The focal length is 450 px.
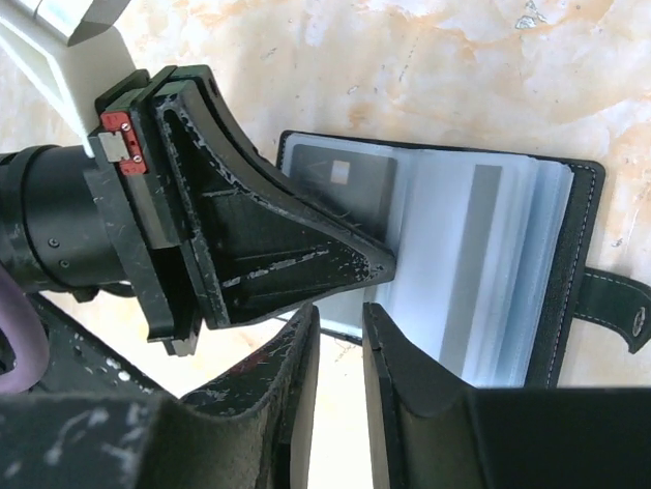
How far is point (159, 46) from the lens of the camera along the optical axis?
309 millimetres

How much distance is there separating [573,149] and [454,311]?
84mm

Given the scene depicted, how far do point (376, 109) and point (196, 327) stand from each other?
0.441 ft

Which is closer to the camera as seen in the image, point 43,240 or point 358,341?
point 43,240

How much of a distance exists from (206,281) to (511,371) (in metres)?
0.130

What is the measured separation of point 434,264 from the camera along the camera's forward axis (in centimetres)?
19.9

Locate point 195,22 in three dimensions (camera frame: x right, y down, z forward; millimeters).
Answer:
(-83, -142, 292)

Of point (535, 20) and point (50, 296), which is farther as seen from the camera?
point (50, 296)

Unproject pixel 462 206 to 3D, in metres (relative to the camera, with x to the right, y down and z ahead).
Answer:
(0.059, -0.016, 0.191)

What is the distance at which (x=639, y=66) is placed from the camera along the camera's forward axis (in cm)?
16.5

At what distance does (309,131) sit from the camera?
0.246 metres

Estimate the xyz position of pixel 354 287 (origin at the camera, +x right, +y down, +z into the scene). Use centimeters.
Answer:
(1.4, 2.0, 20.6)

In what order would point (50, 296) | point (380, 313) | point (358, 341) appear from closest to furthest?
point (380, 313), point (358, 341), point (50, 296)

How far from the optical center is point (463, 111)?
201 mm

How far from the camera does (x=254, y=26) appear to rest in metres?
0.266

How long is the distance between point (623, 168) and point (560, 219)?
3.1 cm

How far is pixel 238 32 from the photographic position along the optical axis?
272 mm

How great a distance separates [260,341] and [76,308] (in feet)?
0.615

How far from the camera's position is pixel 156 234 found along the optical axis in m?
0.160

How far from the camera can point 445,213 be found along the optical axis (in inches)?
7.68

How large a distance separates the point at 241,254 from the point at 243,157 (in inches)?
1.54

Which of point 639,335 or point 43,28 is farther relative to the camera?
point 639,335

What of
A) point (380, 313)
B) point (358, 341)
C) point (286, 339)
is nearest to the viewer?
point (286, 339)
